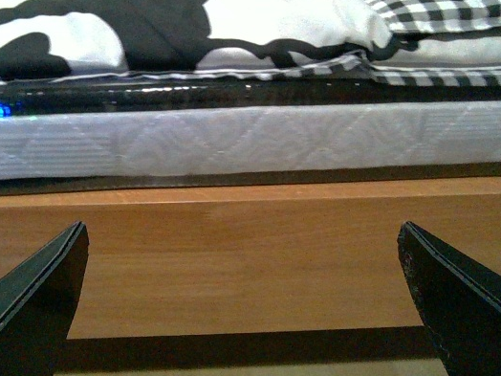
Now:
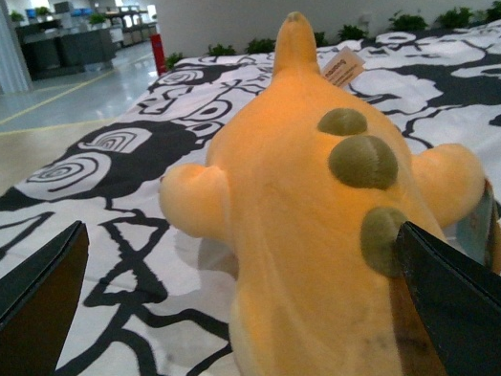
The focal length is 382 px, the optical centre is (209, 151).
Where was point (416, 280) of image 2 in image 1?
on the gripper
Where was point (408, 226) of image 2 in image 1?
on the gripper
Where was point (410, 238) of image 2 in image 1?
on the gripper
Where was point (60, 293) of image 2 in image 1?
on the gripper
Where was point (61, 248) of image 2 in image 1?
on the gripper
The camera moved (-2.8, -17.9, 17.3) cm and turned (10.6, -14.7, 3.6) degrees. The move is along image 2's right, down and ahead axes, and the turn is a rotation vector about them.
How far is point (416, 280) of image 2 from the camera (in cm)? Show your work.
Match in image 1: it moves with the camera, so can't triangulate
Estimated depth ~ 9.3 cm
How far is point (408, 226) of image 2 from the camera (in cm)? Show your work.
Match in image 1: it moves with the camera, so can't triangulate
Estimated depth ~ 9.9 cm
